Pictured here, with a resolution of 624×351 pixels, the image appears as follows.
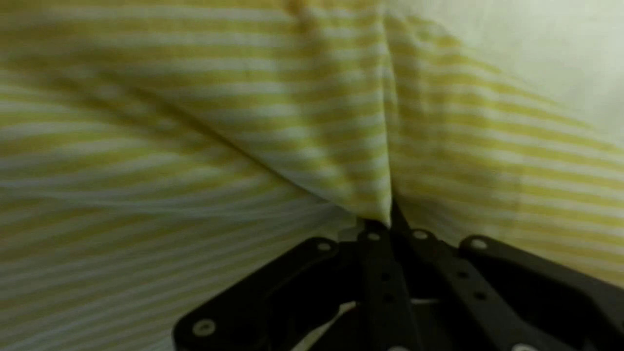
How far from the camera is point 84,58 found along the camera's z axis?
4.63 inches

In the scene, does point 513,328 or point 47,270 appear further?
point 47,270

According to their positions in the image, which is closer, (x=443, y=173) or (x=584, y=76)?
(x=443, y=173)

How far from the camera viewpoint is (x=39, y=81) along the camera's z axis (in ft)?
0.388

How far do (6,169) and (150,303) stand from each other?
2.90 inches

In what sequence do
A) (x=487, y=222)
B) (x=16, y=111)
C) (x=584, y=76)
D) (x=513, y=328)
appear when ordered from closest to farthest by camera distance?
(x=513, y=328), (x=16, y=111), (x=487, y=222), (x=584, y=76)

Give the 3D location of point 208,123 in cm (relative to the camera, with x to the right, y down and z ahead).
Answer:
(-3.8, -2.0, 13.0)

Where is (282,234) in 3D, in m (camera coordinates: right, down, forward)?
(-0.014, 0.025, 0.157)

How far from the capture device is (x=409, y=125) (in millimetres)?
148

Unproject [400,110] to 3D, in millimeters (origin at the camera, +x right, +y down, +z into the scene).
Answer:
(36, -28, 147)

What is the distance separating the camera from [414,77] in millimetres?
145

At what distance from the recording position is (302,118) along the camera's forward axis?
0.136m

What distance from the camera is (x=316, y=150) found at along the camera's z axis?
0.138 meters

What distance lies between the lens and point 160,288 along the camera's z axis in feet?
0.494

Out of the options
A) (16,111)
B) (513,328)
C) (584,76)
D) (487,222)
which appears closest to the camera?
(513,328)

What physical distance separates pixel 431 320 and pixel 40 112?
0.134m

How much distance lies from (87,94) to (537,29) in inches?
8.66

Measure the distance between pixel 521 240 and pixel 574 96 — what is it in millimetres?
149

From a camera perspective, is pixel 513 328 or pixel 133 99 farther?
pixel 133 99

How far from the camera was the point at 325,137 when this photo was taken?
0.454ft

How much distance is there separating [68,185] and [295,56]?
0.297 ft

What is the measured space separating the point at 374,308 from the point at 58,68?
0.405 feet

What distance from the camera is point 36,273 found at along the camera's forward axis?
0.443 feet
